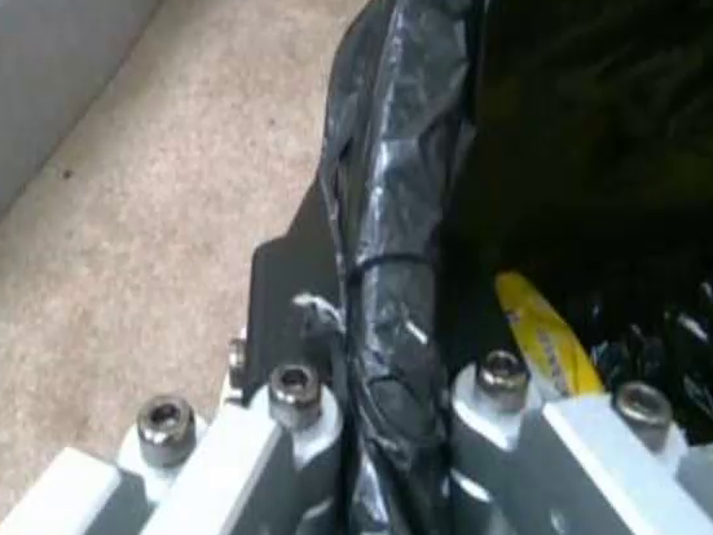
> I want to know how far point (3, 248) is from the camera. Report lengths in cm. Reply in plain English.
The camera sees point (3, 248) at a depth of 53.2 cm.
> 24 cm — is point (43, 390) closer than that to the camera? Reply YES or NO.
NO
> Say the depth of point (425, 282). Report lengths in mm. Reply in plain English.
The camera is separated from point (425, 282) by 105 mm.
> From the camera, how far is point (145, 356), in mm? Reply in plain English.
From where the picture was taken, point (145, 356) is about 475 mm away.
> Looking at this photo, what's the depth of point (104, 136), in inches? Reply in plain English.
From the lens, point (104, 136) is about 24.4 in away.
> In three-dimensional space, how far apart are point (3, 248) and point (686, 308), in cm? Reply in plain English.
The actual distance between point (3, 248) and point (686, 308) is close to 52.4 cm.
